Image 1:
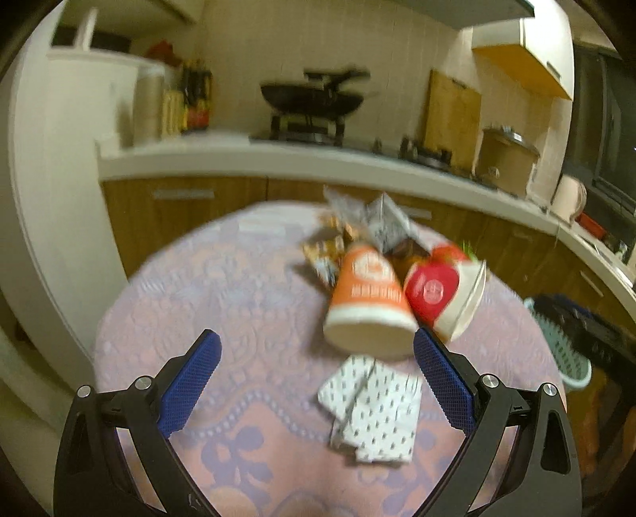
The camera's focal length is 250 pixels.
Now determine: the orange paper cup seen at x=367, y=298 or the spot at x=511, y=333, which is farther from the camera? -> the spot at x=511, y=333
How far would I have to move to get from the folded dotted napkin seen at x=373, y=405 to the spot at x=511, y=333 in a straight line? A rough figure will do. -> about 250 mm
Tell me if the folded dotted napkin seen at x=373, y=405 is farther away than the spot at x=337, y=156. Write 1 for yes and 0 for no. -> 0
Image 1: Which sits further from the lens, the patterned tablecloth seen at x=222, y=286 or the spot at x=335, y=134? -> the spot at x=335, y=134
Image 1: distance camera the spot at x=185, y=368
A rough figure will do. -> about 75 mm
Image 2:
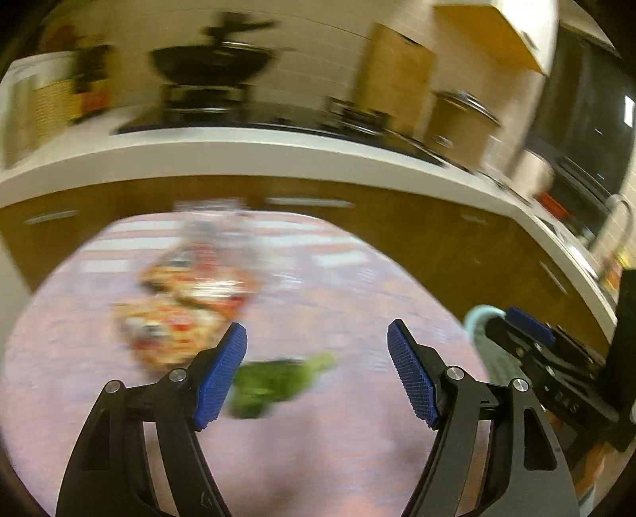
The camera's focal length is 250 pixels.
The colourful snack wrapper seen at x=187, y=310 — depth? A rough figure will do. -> about 193 mm
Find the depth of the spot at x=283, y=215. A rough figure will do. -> about 350 mm
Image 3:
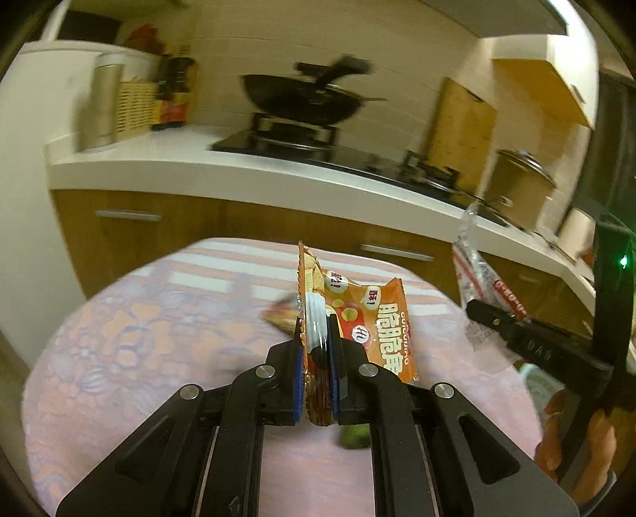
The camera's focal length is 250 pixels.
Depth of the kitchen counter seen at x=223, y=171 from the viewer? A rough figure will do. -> about 298 mm
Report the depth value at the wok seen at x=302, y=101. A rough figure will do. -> about 415 mm
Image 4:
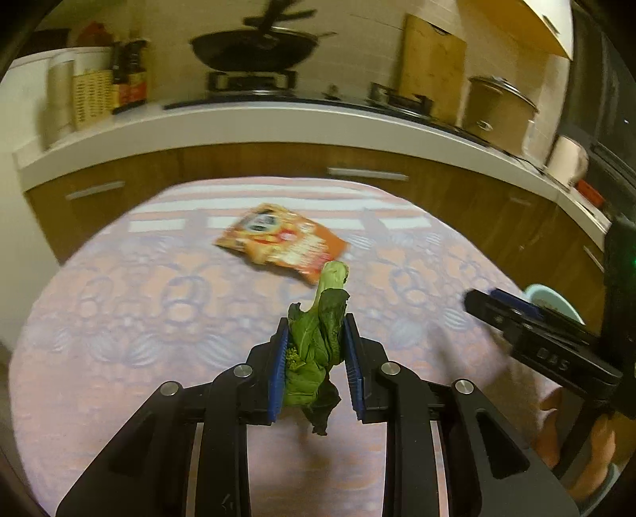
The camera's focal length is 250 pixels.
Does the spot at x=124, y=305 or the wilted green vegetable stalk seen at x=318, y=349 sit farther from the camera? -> the spot at x=124, y=305
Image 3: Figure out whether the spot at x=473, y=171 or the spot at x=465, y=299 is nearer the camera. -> the spot at x=465, y=299
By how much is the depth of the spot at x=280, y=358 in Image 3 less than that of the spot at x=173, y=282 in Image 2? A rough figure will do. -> 117 mm
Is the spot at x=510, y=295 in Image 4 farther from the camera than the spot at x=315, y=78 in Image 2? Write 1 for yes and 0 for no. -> 0
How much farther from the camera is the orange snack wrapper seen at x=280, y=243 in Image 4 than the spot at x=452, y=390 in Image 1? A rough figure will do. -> 146 mm
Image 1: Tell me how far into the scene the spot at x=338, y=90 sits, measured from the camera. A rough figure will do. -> about 488 mm
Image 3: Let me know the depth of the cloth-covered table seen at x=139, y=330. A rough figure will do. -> about 182 mm
